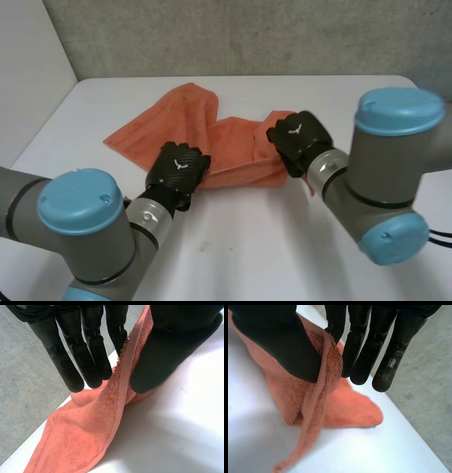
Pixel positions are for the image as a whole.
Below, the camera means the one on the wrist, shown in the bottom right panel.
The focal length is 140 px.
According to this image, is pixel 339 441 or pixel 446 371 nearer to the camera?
pixel 339 441

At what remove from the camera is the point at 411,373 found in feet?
1.897

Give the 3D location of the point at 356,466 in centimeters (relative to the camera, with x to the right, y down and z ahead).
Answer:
(3.1, 14.0, 24.4)

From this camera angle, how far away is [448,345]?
50.1 centimetres

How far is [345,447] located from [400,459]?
0.637 ft

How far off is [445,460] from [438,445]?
2.22 inches

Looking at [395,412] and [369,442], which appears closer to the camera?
[369,442]

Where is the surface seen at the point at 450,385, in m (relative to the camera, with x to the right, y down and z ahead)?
(0.417, -0.008, 0.508)

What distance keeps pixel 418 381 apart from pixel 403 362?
101 mm

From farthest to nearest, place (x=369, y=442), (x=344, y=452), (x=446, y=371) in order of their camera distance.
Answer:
(x=446, y=371), (x=369, y=442), (x=344, y=452)

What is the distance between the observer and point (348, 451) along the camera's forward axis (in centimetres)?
25.7

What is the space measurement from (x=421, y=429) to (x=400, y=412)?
10.6 centimetres

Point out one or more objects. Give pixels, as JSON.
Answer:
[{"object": "towel", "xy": [330, 364]}]

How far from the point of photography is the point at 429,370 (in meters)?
0.540

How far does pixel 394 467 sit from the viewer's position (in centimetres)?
31.5

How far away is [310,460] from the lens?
0.667ft

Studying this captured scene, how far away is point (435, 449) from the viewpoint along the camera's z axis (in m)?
0.554

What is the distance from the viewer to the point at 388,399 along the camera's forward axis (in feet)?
2.023
